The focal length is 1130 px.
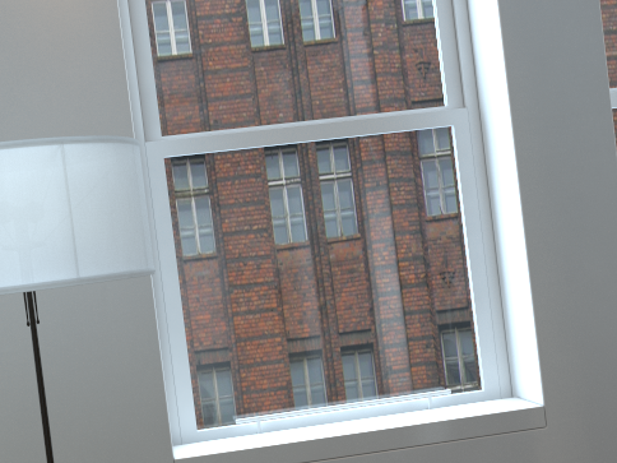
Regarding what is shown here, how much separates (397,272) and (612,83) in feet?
3.94

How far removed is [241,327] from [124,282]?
60 cm

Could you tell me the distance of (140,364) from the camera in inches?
157

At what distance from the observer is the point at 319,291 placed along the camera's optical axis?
445cm

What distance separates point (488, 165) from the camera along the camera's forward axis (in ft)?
14.9

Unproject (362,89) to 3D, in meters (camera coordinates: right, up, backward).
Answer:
(0.21, 0.56, -4.54)

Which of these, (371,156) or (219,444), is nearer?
(219,444)

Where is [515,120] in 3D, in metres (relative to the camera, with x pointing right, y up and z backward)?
(0.77, 0.41, -4.26)

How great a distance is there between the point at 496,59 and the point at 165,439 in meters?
1.88

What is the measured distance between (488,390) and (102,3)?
2.13 meters

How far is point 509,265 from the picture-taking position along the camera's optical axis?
14.6 ft

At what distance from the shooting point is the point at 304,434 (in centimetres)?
422

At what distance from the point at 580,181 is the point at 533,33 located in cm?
58

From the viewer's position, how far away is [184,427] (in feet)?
14.2

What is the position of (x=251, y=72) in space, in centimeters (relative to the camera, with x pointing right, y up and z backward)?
(-22, 63, -447)

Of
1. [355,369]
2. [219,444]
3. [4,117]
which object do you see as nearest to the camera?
[4,117]

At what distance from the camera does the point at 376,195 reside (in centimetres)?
451

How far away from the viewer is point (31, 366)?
12.9ft

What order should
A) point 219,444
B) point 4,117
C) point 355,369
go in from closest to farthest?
point 4,117
point 219,444
point 355,369

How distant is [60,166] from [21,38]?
52.9 inches

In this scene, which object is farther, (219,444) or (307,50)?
(307,50)

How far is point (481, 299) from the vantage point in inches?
180
